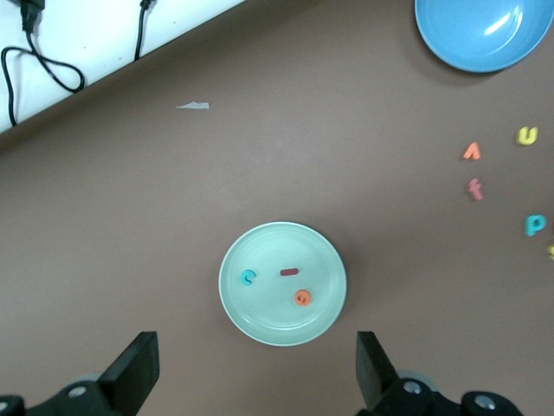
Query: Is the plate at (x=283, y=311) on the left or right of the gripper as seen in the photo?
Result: Relative to the end effector, the plate at (x=283, y=311) falls on the right.
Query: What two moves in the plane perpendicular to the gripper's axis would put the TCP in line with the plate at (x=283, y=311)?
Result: The alignment correction needed for the plate at (x=283, y=311) in gripper coordinates is 1.6 cm right and 13.0 cm down.
